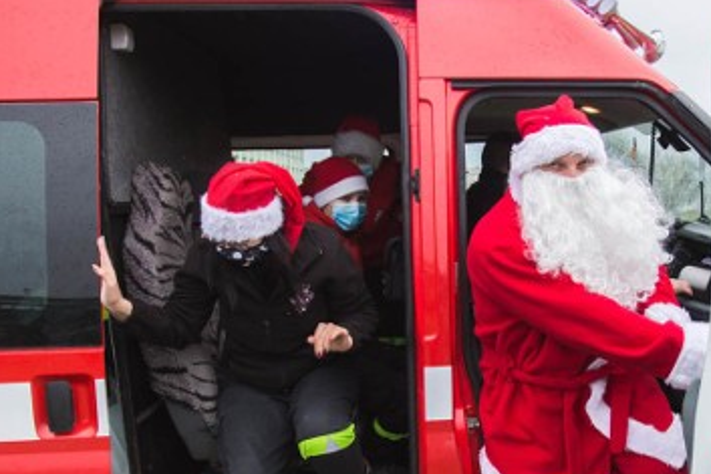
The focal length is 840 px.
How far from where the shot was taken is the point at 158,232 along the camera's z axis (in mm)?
3299

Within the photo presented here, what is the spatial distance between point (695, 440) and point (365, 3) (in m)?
1.74

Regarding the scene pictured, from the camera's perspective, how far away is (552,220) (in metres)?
2.41

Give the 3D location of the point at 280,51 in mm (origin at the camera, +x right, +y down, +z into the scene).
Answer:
(-314, -837, 4104)

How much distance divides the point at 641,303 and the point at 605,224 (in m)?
0.27

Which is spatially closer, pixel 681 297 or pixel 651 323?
pixel 651 323

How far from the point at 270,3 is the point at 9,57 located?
2.61ft

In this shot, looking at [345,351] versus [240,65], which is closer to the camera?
[345,351]

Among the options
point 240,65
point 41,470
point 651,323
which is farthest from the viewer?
point 240,65

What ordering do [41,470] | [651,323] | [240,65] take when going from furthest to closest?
[240,65] → [41,470] → [651,323]

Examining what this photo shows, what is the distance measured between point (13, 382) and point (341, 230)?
1447mm

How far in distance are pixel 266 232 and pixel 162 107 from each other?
1163 millimetres

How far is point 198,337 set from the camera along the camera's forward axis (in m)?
3.19

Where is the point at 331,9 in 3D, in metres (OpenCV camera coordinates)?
(-0.06, -0.73, 2.87)

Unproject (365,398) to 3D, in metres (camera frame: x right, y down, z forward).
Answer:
(0.05, 0.72, 3.74)

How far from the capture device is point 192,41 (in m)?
4.05

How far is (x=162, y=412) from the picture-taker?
11.6 feet

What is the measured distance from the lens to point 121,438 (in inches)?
119

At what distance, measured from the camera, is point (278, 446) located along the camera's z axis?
2.99 meters

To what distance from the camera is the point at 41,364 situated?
2.73 meters

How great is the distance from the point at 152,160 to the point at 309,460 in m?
1.42

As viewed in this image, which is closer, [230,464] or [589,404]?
[589,404]

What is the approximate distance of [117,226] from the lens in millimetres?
3234
